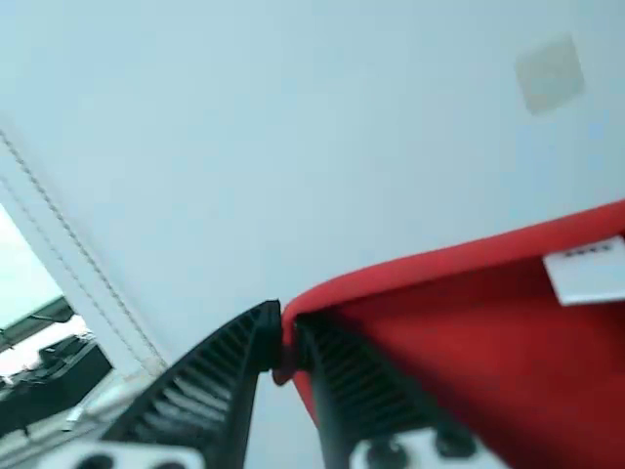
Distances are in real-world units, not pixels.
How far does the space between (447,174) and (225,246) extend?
0.269 m

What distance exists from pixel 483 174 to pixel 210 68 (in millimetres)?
319

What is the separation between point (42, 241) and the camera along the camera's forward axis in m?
0.529

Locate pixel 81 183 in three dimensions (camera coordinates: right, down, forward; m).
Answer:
(-0.257, -0.055, 0.517)

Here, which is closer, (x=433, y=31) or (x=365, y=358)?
(x=365, y=358)

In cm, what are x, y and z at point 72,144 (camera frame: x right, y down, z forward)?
(-26.1, -9.8, 50.5)

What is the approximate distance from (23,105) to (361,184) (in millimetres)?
387

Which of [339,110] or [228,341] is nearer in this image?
[228,341]

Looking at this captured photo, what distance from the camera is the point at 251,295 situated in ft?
1.789

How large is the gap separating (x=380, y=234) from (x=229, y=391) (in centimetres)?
43.8

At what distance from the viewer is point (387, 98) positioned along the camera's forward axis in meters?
0.477

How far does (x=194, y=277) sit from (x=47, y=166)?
0.210m

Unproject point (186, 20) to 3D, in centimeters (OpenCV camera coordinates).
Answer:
(-12.3, -21.9, 46.5)

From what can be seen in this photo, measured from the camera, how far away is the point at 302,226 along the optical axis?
0.519 meters

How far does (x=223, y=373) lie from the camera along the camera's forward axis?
0.098m

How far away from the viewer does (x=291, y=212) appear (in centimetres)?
51.5

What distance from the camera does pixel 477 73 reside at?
46.5cm

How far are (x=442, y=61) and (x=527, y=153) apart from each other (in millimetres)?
137

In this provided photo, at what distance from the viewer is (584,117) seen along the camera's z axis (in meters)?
0.472

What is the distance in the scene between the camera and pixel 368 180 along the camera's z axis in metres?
0.501

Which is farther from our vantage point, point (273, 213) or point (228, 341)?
point (273, 213)
